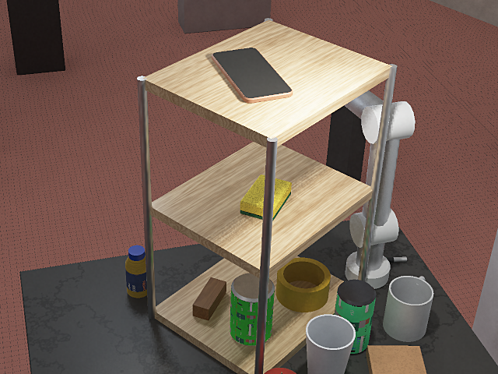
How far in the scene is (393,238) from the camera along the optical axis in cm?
157.4

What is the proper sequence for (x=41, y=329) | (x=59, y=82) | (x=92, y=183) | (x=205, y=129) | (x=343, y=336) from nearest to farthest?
(x=343, y=336) → (x=41, y=329) → (x=92, y=183) → (x=205, y=129) → (x=59, y=82)

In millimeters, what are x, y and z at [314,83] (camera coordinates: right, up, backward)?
(99, 155, -1268)

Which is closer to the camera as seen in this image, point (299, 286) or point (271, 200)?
point (271, 200)

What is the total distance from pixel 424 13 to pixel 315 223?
11.070 feet

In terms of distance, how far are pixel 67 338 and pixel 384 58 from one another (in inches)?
112.76

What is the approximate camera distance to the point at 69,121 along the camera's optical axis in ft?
11.32

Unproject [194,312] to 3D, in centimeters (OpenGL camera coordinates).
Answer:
(-9.8, -22.4, -151.4)

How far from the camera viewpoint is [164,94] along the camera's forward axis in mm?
1245

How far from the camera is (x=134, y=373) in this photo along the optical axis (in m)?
1.43

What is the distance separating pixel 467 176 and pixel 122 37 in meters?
1.85

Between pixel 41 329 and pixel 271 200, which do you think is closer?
pixel 271 200

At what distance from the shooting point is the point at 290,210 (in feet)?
4.59

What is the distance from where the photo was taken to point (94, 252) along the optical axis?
9.103 ft

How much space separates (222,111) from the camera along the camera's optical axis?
1192 millimetres

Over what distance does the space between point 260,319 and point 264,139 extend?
0.32m

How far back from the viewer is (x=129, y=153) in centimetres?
327.3

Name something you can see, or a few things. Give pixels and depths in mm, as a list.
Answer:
- bottle [136, 272]: 1545 mm
- block [209, 298]: 1520 mm
